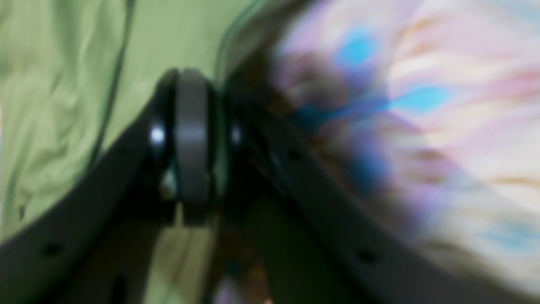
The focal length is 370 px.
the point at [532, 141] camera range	12.1 cm
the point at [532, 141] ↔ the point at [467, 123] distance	1.7 cm
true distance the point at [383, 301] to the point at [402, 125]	9.4 cm
